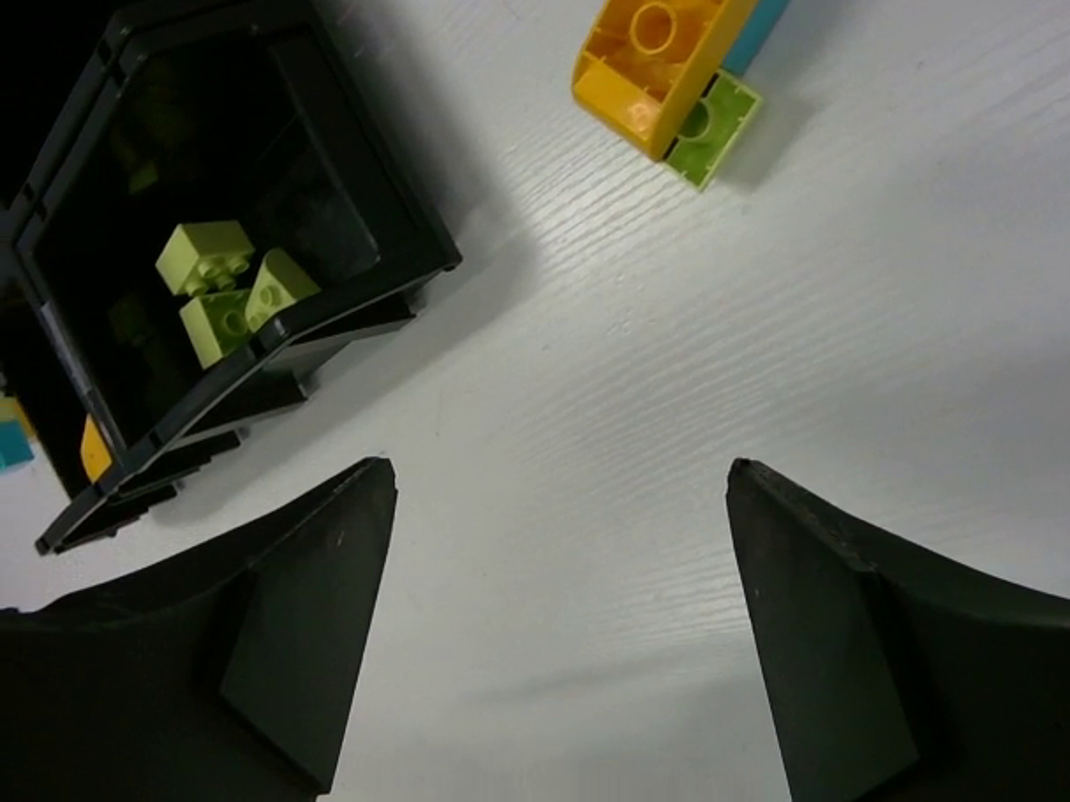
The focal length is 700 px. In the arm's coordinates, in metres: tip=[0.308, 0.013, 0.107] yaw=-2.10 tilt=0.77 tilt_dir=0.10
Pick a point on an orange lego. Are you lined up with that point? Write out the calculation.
Orange lego: at (676, 13)
Where the gripper would land if it went straight down: (717, 366)
Error right in the image ≈ -0.003 m
Error up in the image ≈ 0.104 m
Image right, in the arm's axes = (cos(yaw), sin(yaw)) = (cos(-2.10), sin(-2.10)) = (-0.505, -0.863)
Image up, in the arm's axes = (-sin(yaw), cos(yaw)) = (0.863, -0.505)
Move = error right * image right + error up * image up = -0.003 * (-0.505, -0.863) + 0.104 * (0.863, -0.505) = (0.091, -0.050) m
New position = tip + move = (0.308, 0.013) + (0.091, -0.050) = (0.399, -0.037) m
Distance to move = sqrt(0.091^2 + (-0.050)^2) = 0.104 m
Lined up (within 0.02 m)? 0.104 >= 0.02, so no
